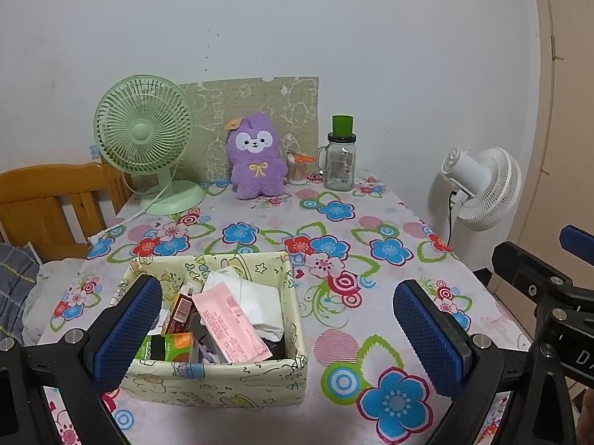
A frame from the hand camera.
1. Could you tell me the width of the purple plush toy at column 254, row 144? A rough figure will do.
5 inches
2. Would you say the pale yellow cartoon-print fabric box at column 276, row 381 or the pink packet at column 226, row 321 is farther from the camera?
the pink packet
